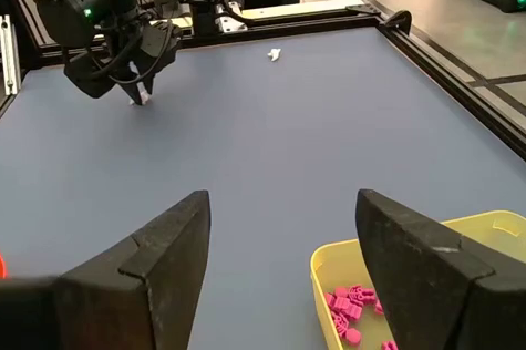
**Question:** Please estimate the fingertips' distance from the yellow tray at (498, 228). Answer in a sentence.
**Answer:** From the fingertips, the distance to the yellow tray at (498, 228) comes to 11.4 in.

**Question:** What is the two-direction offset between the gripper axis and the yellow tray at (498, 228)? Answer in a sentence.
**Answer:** To center the yellow tray at (498, 228) on the tool axis, the gripper moves 8.0 in right and 4.6 in down.

